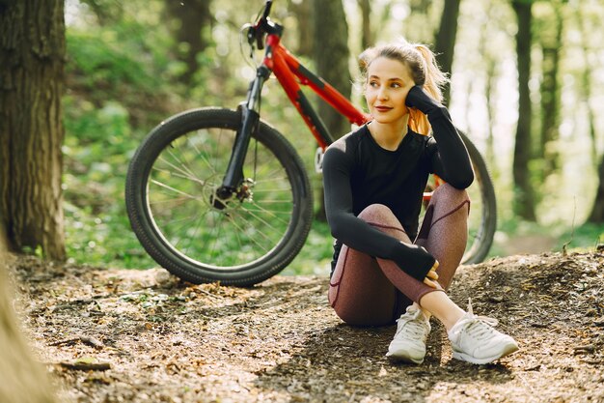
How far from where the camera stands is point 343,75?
5.71 meters

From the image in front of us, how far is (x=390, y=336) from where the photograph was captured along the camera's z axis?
240 cm

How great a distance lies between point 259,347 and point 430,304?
0.69 m

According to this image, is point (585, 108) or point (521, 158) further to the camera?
point (585, 108)

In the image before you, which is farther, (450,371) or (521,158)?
(521,158)

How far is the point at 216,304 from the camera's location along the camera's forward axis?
2.79 metres

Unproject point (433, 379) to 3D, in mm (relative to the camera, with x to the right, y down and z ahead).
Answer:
(445, 600, 1963)

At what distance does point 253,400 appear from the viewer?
171 centimetres

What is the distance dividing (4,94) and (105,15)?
8.72 ft

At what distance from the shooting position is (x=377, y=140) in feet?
7.97

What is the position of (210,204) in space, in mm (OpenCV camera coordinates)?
(-493, 16, 3143)

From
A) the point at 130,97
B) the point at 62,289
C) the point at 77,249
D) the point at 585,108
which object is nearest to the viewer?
the point at 62,289

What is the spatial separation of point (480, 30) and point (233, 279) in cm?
2039

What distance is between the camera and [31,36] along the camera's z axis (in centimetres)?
336

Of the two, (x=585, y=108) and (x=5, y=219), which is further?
(x=585, y=108)

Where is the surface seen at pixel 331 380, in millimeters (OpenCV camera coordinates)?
(98, 596, 1938)

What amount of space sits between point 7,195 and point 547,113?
1646 centimetres

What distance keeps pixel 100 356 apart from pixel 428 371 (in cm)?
114

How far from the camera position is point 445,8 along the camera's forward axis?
284 inches

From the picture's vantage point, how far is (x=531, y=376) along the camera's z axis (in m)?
1.94

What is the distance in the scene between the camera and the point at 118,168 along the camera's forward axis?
669 centimetres

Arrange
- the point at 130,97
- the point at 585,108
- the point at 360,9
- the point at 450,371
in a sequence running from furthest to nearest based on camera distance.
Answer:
the point at 585,108 > the point at 360,9 > the point at 130,97 > the point at 450,371

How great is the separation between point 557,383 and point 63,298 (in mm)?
2184
